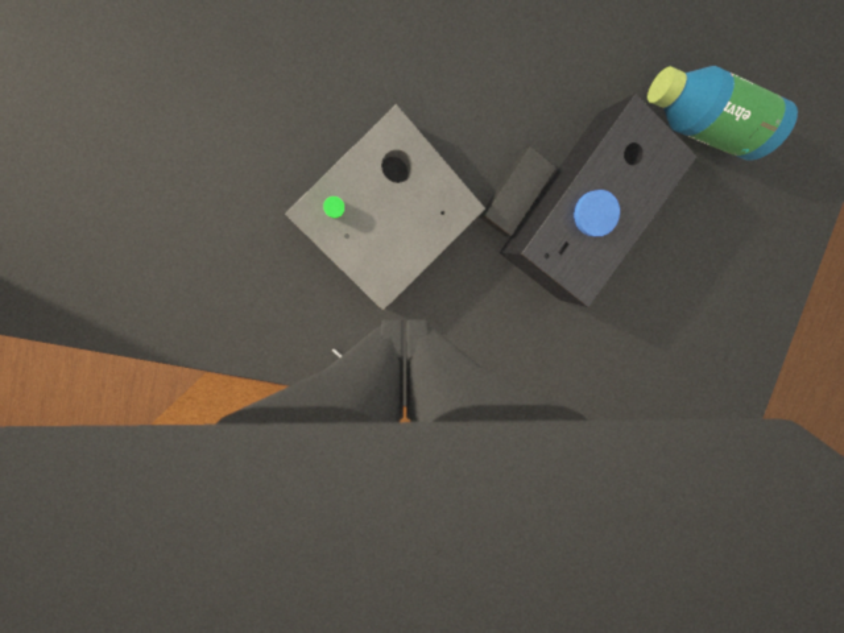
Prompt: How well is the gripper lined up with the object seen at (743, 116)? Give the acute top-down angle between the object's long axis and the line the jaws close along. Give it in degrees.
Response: Approximately 15 degrees

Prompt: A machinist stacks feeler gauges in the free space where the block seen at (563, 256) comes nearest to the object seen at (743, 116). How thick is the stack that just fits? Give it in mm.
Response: Approximately 25 mm

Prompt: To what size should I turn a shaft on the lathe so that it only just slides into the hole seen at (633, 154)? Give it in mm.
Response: Approximately 19 mm

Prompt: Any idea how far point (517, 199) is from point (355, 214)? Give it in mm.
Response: Approximately 150 mm

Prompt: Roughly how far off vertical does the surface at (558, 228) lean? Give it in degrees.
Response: Approximately 90 degrees

